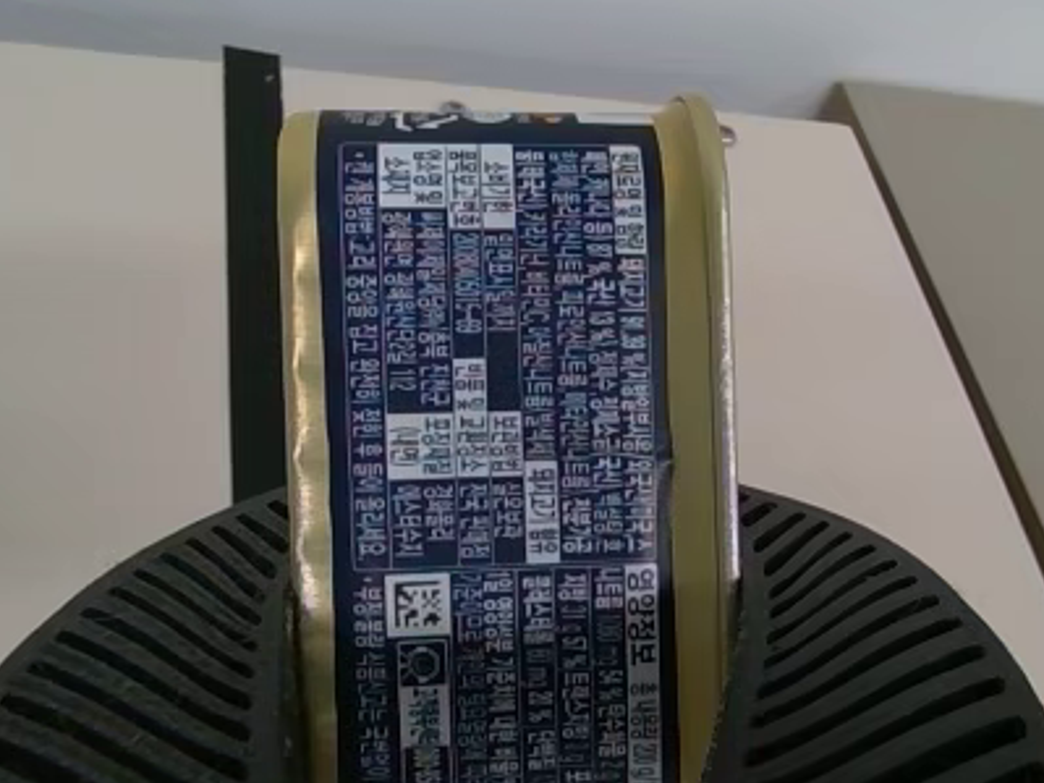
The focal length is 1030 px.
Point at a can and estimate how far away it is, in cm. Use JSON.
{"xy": [511, 420], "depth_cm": 10.4}
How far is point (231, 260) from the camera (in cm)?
39.5
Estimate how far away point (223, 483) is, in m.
0.35
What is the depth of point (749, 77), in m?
0.57
